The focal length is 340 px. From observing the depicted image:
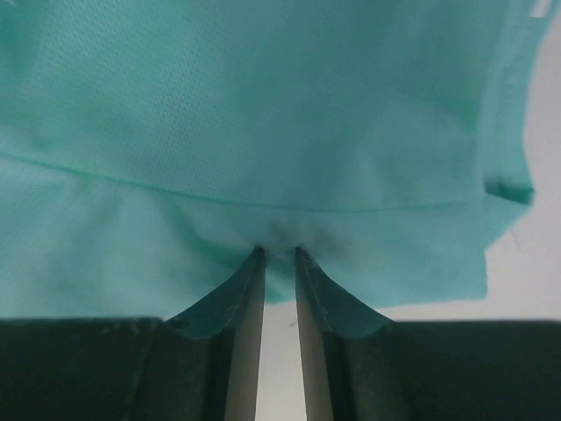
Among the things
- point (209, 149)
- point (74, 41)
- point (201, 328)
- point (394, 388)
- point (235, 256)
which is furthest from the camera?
point (235, 256)

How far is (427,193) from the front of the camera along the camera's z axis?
14.7 centimetres

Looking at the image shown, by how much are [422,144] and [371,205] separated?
0.032m

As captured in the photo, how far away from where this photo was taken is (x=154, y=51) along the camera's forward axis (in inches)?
4.20

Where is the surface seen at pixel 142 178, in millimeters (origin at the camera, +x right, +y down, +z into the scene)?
(-53, -11, 125)

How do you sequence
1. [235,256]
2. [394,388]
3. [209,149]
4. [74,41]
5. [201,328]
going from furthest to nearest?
[235,256], [209,149], [74,41], [201,328], [394,388]

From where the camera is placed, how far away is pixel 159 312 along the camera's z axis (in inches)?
5.93

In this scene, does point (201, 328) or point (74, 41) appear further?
point (74, 41)

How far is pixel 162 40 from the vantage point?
106 millimetres

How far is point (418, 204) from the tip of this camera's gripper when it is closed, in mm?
62

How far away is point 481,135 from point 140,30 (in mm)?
132

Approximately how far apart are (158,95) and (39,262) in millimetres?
80

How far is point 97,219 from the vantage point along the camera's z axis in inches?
5.09

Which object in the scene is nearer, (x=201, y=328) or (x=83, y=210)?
(x=201, y=328)

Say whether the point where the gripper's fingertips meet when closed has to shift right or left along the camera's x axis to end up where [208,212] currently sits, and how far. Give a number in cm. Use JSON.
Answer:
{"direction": "left", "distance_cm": 3.0}

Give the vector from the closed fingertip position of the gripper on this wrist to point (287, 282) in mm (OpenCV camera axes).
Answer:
(2, 17, 9)

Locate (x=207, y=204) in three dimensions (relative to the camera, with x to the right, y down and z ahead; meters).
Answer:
(-0.031, -0.001, 0.134)

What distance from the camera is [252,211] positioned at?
0.139m

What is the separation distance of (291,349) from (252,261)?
0.289ft

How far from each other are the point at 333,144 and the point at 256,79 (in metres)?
0.037

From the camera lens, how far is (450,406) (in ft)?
0.093

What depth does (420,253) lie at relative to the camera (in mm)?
164

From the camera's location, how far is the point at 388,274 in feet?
0.550

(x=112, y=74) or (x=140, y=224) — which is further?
(x=140, y=224)

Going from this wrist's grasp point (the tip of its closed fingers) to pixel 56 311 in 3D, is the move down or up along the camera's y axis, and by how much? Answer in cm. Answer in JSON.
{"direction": "down", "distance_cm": 2.6}

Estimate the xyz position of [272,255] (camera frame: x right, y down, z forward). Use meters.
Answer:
(-0.006, 0.021, 0.149)
